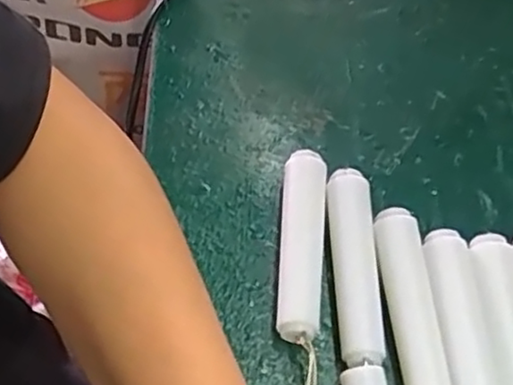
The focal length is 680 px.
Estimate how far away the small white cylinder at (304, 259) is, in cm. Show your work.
Endpoints: (306, 150), (296, 343)
Actual span ≈ 8.5 cm
Span in pixels = √((306 − 296)² + (343 − 150)²) = 193 px
Depth = focal length × actual span / span in pixels = 680 × 8.5 / 193 = 29.9 cm
